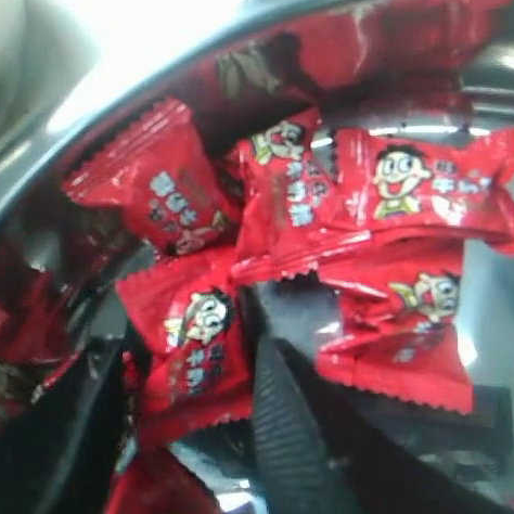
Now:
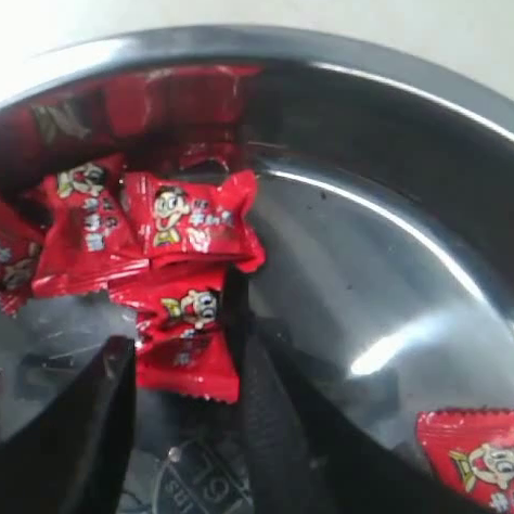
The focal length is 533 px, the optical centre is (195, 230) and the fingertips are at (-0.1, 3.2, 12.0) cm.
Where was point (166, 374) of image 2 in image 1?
[381, 372]
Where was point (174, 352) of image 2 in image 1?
[396, 347]
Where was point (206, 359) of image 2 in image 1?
[435, 359]
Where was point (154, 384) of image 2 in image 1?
[366, 382]
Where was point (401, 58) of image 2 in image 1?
out of view
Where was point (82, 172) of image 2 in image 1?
[280, 133]
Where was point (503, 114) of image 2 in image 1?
out of view
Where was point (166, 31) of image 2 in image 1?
out of view
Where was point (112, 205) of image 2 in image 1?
[317, 169]
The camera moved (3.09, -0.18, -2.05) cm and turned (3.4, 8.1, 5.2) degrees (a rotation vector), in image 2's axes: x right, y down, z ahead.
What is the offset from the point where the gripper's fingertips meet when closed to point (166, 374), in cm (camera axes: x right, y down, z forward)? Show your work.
Match in image 1: (381, 372)
Lens distortion: small
Corrected for the turn = (381, 372) rotated by (-3.4, -8.1, -5.2) degrees = (315, 386)
Parallax in x = 315 - 166 = 149 px
Pixels from centre = 315 - 195 = 120 px
Depth = (focal length * move right - pixels from centre * move ahead) / parallax = (533 * 3.09 - 120 * (-2.05)) / 149 = (1646.97 - (-246)) / 149 = 1892.97 / 149 = 12.7 cm
Right of the camera = (x - centre x) * depth / focal length = (166 - 195) * 12.7 / 533 = -0.7 cm
Down from the camera = (y - centre y) * depth / focal length = (374 - 230) * 12.7 / 533 = 3.4 cm
From the fingertips = (right, down, depth) - fingertips = (-0.7, 3.4, 12.7) - (-0.1, 3.2, 12.0) = (-0.6, 0.2, 0.7) cm
If I closed now, would that point be between the fingertips? maybe
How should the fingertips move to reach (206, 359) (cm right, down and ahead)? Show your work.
Match in image 1: (435, 359)
Lens distortion: small
Corrected for the turn = (435, 359) rotated by (-3.4, -8.1, -5.2) degrees = (364, 367)
Parallax in x = 364 - 206 = 158 px
Pixels from centre = 364 - 195 = 169 px
Depth = (focal length * move right - pixels from centre * move ahead) / parallax = (533 * 3.09 - 169 * (-2.05)) / 158 = (1646.97 - (-346.45)) / 158 = 1993.42 / 158 = 12.6 cm
Right of the camera = (x - centre x) * depth / focal length = (206 - 195) * 12.6 / 533 = 0.3 cm
Down from the camera = (y - centre y) * depth / focal length = (359 - 230) * 12.6 / 533 = 3.0 cm
From the fingertips = (right, down, depth) - fingertips = (0.3, 3.0, 12.6) - (-0.1, 3.2, 12.0) = (0.4, -0.2, 0.6) cm
If I closed now, would that point be between the fingertips? maybe
